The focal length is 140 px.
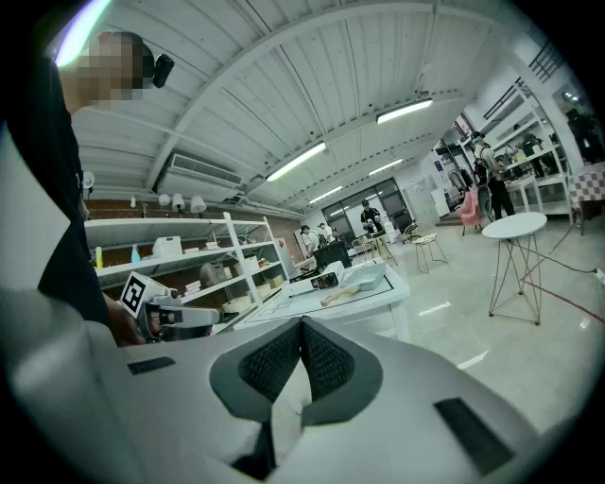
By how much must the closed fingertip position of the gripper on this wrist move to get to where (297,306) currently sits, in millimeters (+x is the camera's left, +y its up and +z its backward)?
(19, -228, -519)

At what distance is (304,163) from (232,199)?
1.800 meters

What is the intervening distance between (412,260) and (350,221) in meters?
2.530

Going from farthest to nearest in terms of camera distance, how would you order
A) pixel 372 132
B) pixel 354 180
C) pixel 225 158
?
pixel 354 180
pixel 372 132
pixel 225 158

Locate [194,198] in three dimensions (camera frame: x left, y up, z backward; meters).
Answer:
(1.442, 0.630, -1.581)

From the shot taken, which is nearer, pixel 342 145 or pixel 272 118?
pixel 272 118

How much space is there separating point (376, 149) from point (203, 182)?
417.6cm

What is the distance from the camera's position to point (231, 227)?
6.417ft

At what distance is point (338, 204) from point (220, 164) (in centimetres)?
378.6

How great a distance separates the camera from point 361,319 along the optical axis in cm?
40.9

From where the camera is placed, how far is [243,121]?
146.5cm

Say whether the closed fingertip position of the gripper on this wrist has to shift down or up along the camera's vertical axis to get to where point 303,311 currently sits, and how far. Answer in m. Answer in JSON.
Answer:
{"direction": "down", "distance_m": 0.211}

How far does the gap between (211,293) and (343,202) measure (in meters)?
4.591

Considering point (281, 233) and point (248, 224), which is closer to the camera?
point (248, 224)

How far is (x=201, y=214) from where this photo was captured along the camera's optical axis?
1639 millimetres

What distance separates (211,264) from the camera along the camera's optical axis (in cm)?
156.5

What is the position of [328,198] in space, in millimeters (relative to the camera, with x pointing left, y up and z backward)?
(-894, 1635, -4856)

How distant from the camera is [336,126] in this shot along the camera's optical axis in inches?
82.98

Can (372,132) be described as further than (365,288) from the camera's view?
Yes

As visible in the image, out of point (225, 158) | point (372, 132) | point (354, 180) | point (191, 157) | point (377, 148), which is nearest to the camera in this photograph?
point (191, 157)

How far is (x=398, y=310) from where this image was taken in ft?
1.246

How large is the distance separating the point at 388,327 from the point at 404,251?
347.4 cm

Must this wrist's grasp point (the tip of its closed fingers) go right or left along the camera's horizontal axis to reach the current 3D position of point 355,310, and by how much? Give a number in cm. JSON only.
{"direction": "right", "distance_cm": 16.9}

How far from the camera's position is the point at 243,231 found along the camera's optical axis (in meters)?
2.680

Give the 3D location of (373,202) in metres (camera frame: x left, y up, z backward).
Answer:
(-2.433, 1.469, -4.523)

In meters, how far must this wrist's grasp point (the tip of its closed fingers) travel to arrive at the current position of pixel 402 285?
0.441

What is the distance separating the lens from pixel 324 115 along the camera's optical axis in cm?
181.3
